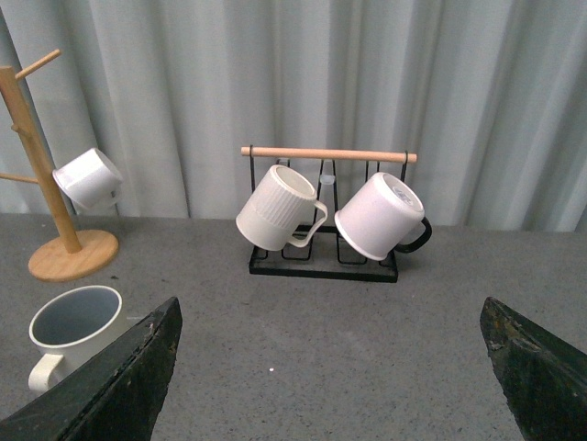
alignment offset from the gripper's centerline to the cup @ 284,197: left: 2.1 centimeters, down: 13.8 centimeters
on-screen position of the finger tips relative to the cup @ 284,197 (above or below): below
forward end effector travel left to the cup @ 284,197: 35.5 centimeters
